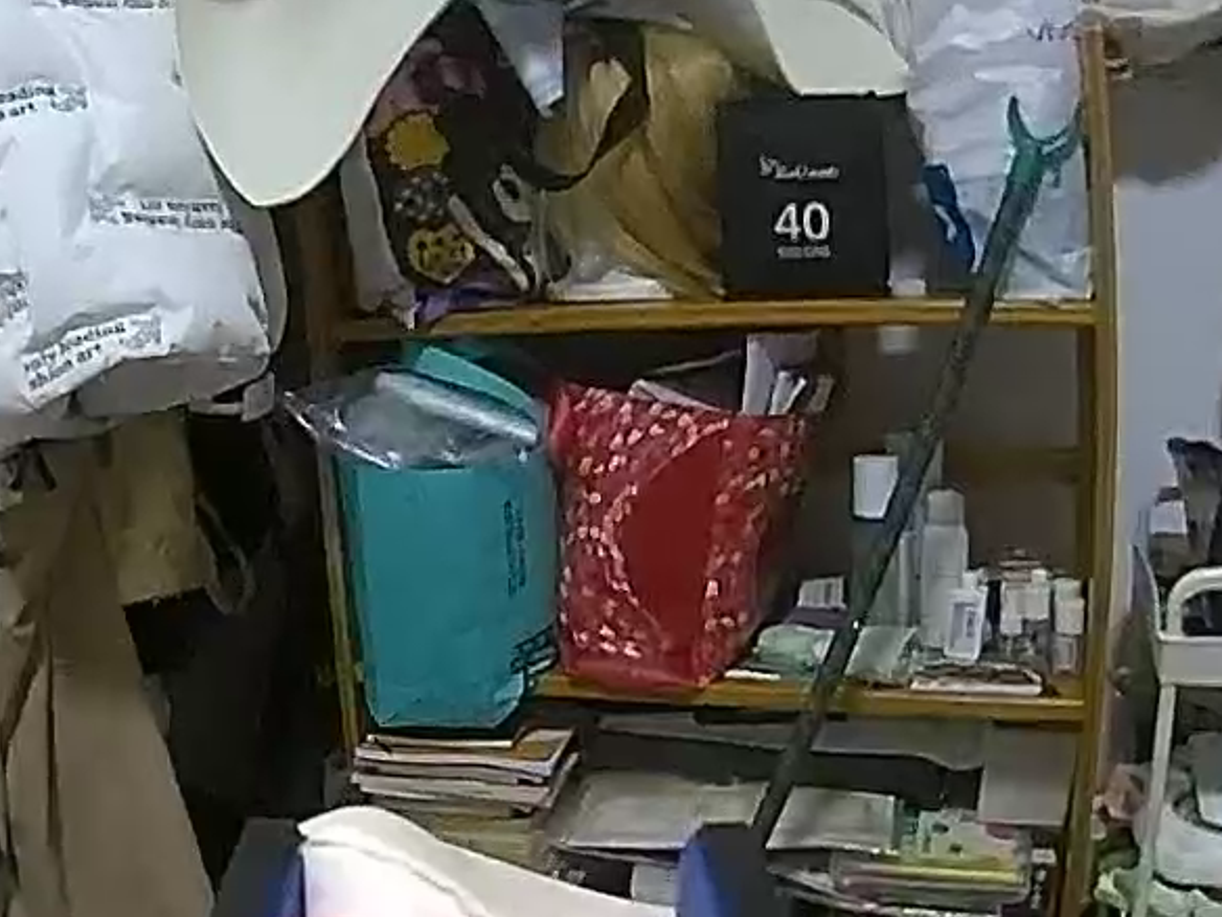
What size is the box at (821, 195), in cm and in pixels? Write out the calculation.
Physical size ≈ 13.8 cm
Edges: (718, 195), (886, 195)
Size in pixels = 886 - 718 = 168 px
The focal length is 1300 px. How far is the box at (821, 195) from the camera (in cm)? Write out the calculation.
Distance = focal length · physical size / size in pixels = 1300 · 13.8 / 168 = 106.8 cm
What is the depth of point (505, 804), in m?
1.164
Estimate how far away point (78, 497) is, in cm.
116.6
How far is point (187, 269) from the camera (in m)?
0.886
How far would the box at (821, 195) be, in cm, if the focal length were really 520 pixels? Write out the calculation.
Distance = focal length · physical size / size in pixels = 520 · 13.8 / 168 = 42.7 cm
